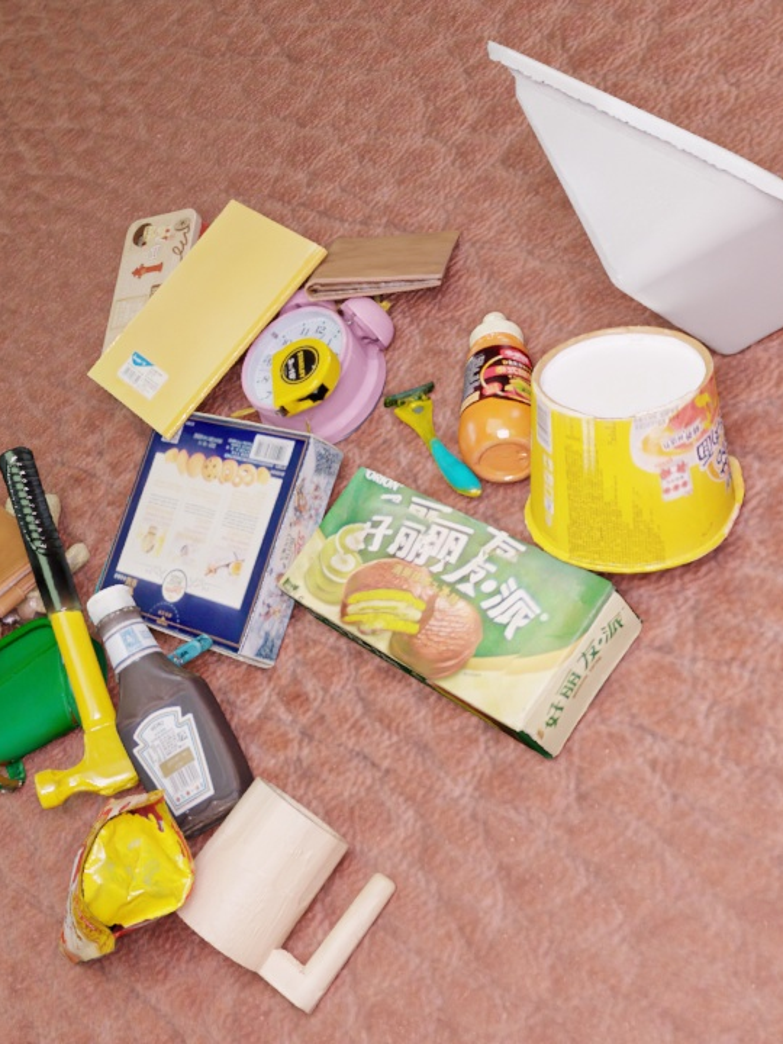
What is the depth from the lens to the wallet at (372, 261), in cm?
110.7
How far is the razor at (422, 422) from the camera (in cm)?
101.9
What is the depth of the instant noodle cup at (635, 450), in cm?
84.9
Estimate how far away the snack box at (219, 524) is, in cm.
108.5
